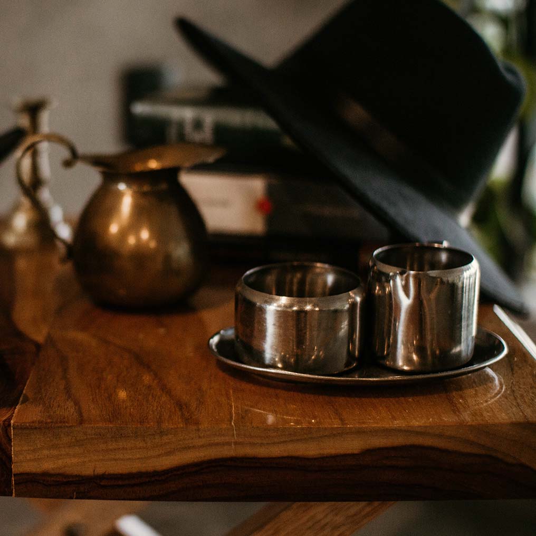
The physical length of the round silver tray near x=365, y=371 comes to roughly 181 mm.
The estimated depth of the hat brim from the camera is 761 mm.
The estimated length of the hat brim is 338 mm.
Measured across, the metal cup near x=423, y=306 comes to 67 mm.
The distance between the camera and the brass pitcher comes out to 749 mm.
